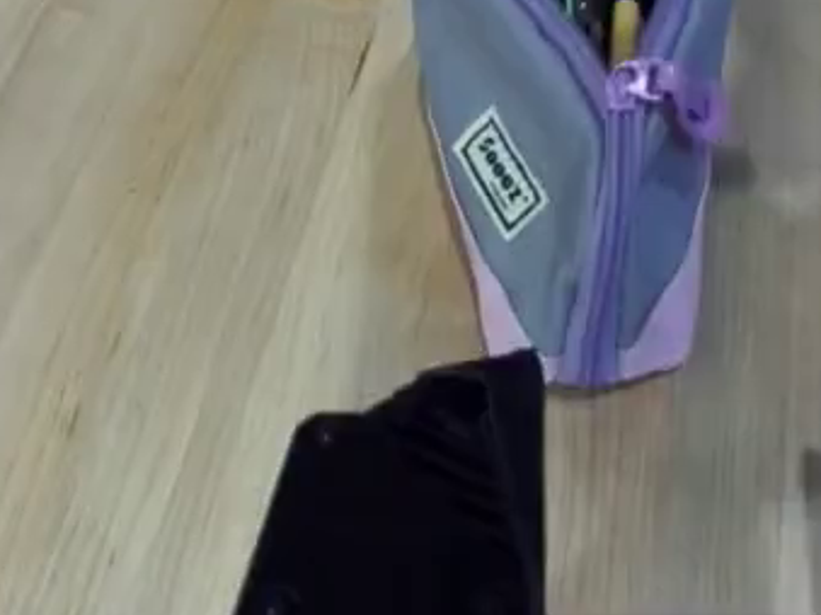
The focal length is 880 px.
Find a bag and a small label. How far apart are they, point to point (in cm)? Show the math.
Bag: at (572, 136), depth ~ 25.3 cm
Small label: at (507, 185), depth ~ 27.6 cm
Gap across the image ~ 2.2 cm
Depth gap = 27.6 - 25.3 = 2.3 cm
Straight-line distance = sqrt(gap across the image**2 + depth gap**2) = sqrt(2.2**2 + 2.3**2) = 3.2 cm
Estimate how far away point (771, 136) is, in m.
0.357
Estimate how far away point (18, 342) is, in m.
0.308
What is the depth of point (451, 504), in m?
0.136
